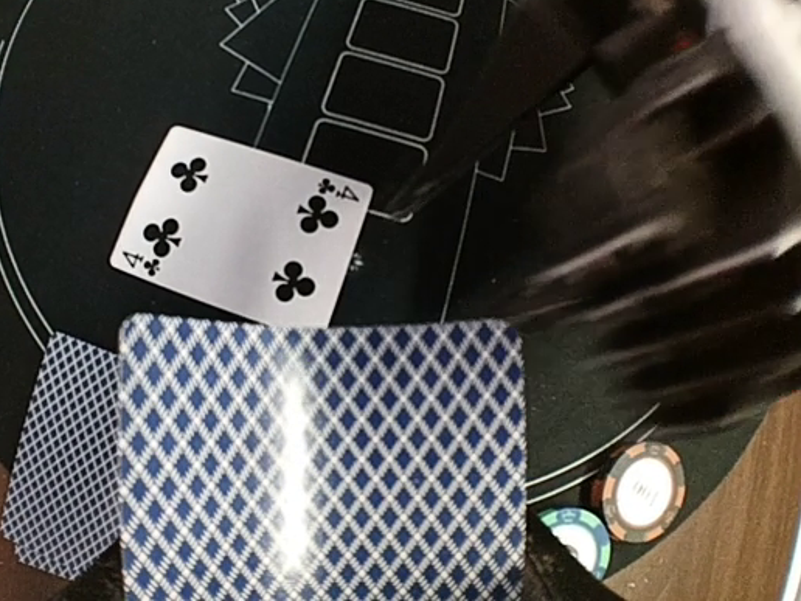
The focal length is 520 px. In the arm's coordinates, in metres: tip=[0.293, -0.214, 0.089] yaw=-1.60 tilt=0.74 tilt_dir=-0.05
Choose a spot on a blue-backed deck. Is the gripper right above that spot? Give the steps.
Blue-backed deck: pixel (320, 463)
Going straight down, the gripper lands at: (339, 514)
Error right in the image: about -0.002 m
Error up in the image: about 0.014 m
Image right, in the arm's axes = (cos(yaw), sin(yaw)) = (cos(-1.60), sin(-1.60)) = (-0.029, -1.000)
Image up, in the arm's axes = (-sin(yaw), cos(yaw)) = (1.000, -0.029)
Move = error right * image right + error up * image up = -0.002 * (-0.029, -1.000) + 0.014 * (1.000, -0.029) = (0.014, 0.002) m
New position = tip + move = (0.293, -0.214) + (0.014, 0.002) = (0.307, -0.212) m
Length of the move = sqrt(0.014^2 + 0.002^2) = 0.014 m
Lined up (within 0.02 m)? 0.014 < 0.02, so yes
